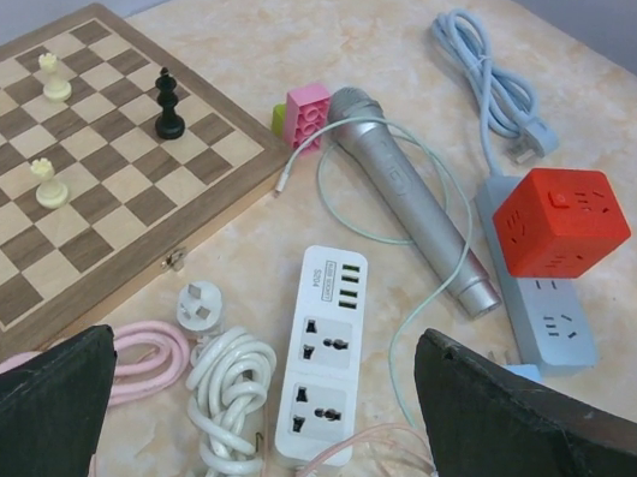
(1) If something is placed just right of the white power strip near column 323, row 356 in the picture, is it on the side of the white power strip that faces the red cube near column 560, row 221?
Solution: Yes
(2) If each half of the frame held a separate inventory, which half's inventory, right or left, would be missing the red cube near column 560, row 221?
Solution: Left
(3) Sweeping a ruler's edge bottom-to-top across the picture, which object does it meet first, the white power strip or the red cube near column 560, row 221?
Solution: The white power strip
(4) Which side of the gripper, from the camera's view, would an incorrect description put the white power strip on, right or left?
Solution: Left
